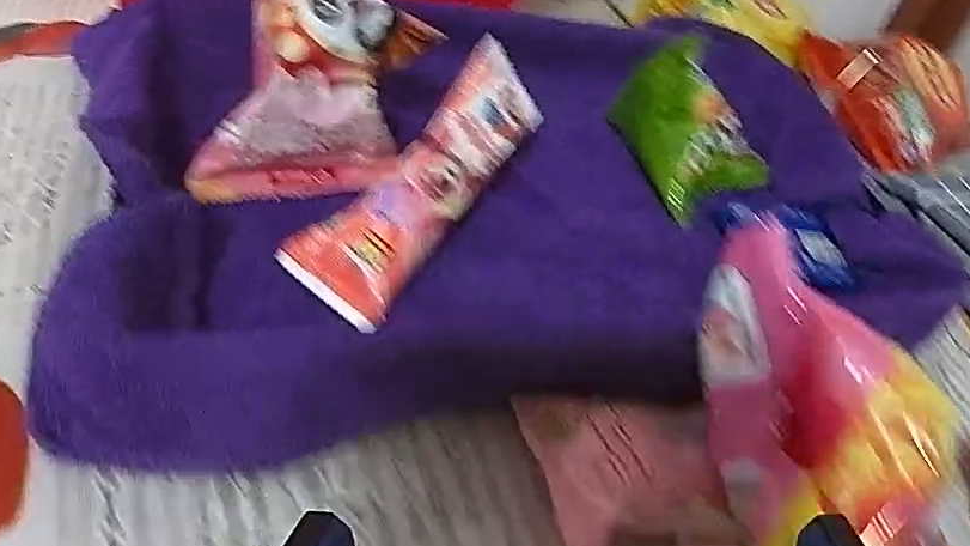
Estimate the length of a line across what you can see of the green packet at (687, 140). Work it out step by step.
Actual size: about 6.9 cm
Opposite edges: (645, 61), (714, 192)
Apparent size = sqrt((714 - 645)^2 + (192 - 61)^2) = 148 px
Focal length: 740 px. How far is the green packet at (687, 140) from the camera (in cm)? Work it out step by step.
Depth = focal length * actual size / apparent size = 740 * 6.9 / 148 = 34.5 cm
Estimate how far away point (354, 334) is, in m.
0.174
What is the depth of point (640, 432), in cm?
20.4
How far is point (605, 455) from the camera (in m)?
0.195
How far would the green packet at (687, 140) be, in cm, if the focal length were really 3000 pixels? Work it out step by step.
Depth = focal length * actual size / apparent size = 3000 * 6.9 / 148 = 139.9 cm
